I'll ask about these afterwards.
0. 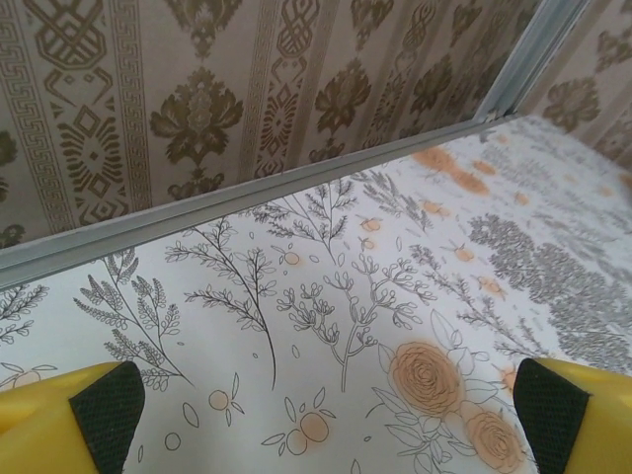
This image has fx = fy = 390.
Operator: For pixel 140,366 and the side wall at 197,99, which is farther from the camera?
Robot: Farther: the side wall at 197,99
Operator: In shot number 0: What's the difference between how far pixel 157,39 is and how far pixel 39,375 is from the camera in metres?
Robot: Just about 0.059 metres.
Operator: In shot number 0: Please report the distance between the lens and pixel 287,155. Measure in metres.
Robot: Looks like 0.352 metres.
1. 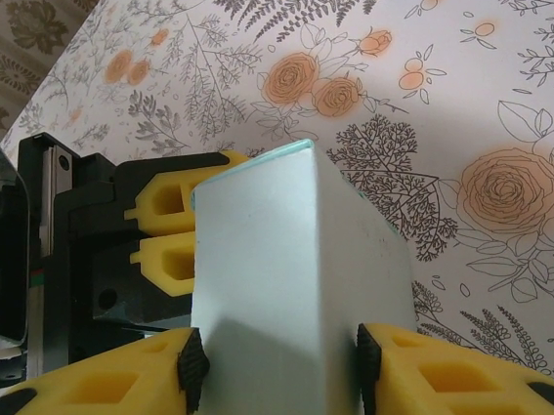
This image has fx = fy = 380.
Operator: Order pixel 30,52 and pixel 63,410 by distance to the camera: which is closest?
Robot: The closer one is pixel 63,410.
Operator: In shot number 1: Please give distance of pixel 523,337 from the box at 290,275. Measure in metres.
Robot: Approximately 0.109 metres.
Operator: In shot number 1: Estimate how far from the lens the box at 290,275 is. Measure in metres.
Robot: 0.088 metres.
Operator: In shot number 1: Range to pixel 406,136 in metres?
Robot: Somewhere near 0.193 metres.
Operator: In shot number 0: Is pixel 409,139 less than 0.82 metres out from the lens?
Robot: Yep
